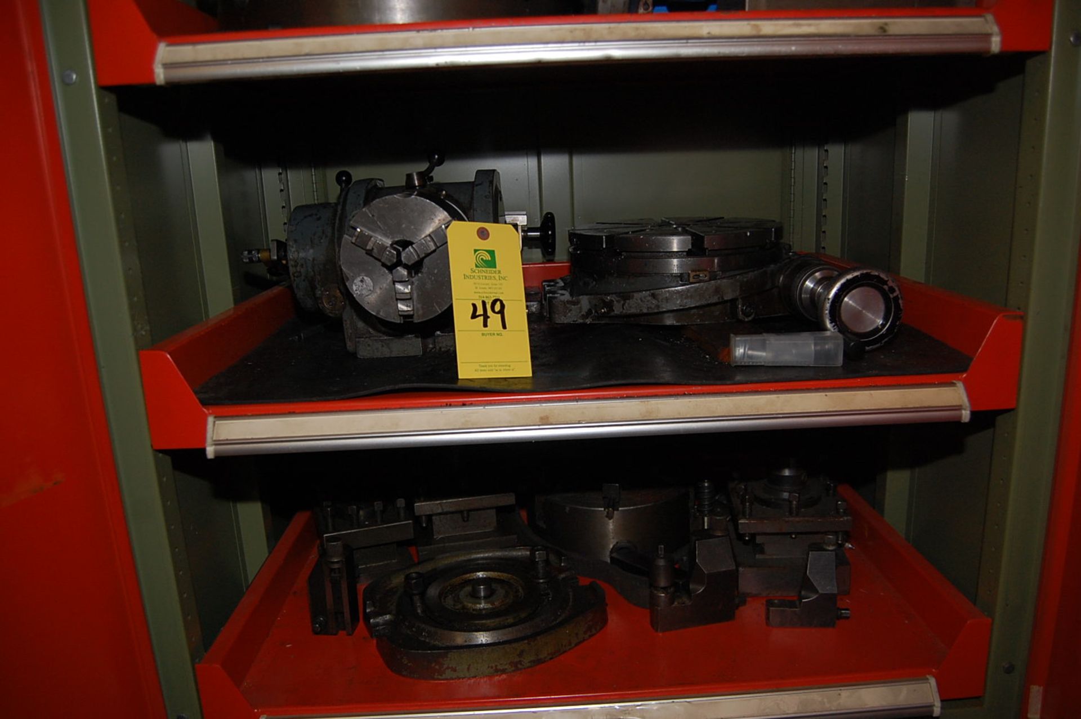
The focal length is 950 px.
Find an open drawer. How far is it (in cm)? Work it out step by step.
Position in the image: (581, 406)
Endpoints: (146, 399), (1015, 373)
Size in pixels = √((1015 − 146)² + (399 − 373)²) = 869 px
Real size ≈ 86.1 cm
Depth = focal length × real size ÷ size in pixels = 950 × 86.1 ÷ 869 = 94.1 cm
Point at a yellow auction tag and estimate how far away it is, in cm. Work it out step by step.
Position in the image: (488, 300)
Endpoints: (479, 223), (497, 376)
Size in pixels = √((497 − 479)² + (376 − 223)²) = 154 px
Real size ≈ 16.0 cm
Depth = focal length × real size ÷ size in pixels = 950 × 16.0 ÷ 154 = 98.7 cm
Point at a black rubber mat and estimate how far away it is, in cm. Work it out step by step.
Position in the image: (553, 362)
Endpoints: (196, 389), (958, 352)
Size in pixels = √((958 − 196)² + (389 − 352)²) = 763 px
Real size ≈ 81.9 cm
Depth = focal length × real size ÷ size in pixels = 950 × 81.9 ÷ 763 = 102.0 cm
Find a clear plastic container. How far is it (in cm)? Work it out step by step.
Position in the image: (788, 349)
Endpoints: (732, 349), (843, 349)
Size in pixels = 843 − 732 = 111 px
Real size ≈ 11.4 cm
Depth = focal length × real size ÷ size in pixels = 950 × 11.4 ÷ 111 = 97.6 cm
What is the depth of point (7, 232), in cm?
88.2
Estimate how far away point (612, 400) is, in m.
0.95
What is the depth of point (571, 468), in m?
1.29
